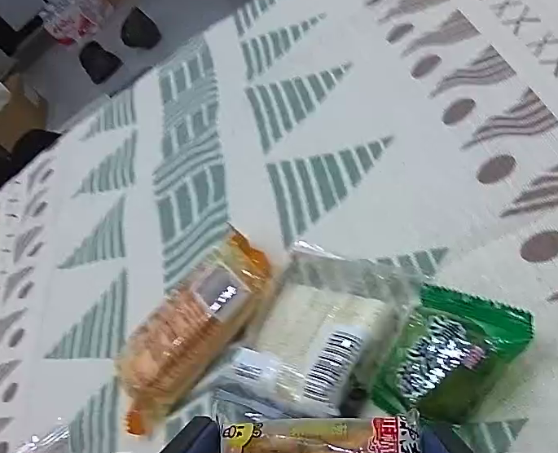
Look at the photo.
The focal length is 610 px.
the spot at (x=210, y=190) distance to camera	361 mm
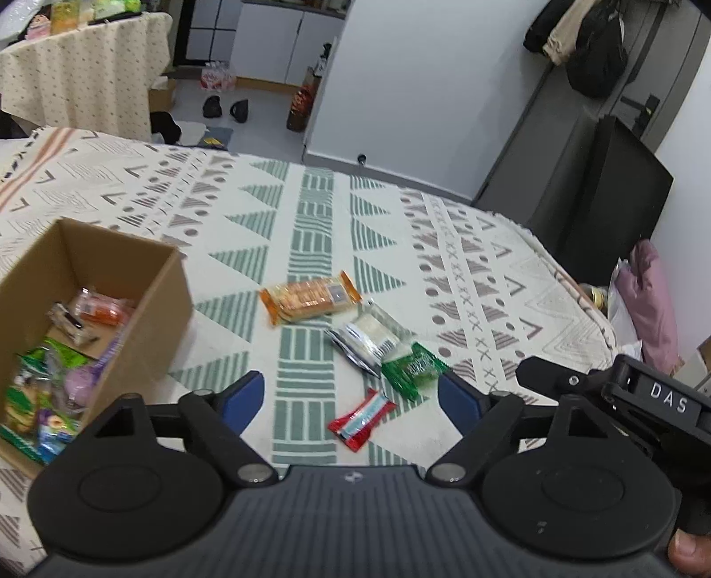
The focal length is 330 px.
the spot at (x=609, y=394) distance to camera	101 mm
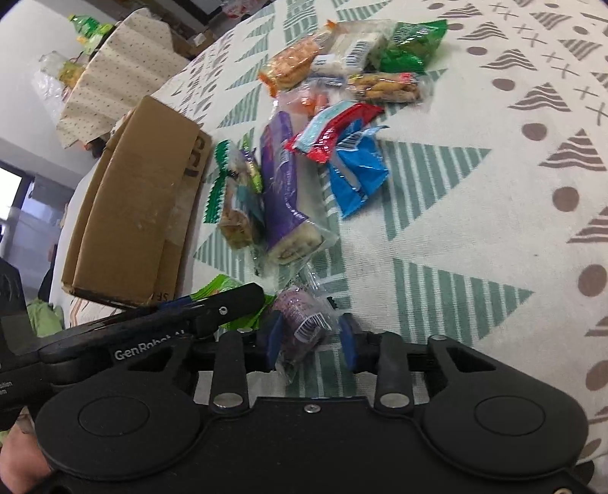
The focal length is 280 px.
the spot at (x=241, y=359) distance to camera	75 mm
